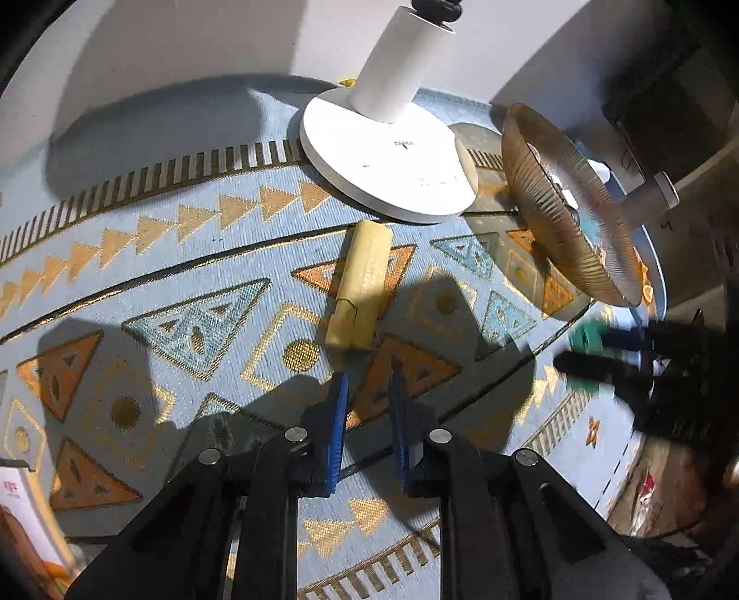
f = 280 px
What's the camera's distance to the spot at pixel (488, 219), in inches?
Roughly 9.1 in from the viewpoint.
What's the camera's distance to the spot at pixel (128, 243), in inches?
Roughly 4.6 in from the viewpoint.
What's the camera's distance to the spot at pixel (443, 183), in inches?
Roughly 7.7 in from the viewpoint.
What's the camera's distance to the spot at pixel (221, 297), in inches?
Roughly 5.1 in from the viewpoint.
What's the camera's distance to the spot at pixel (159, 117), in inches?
Roughly 5.6 in from the viewpoint.
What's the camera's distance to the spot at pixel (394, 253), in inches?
Roughly 7.0 in from the viewpoint.
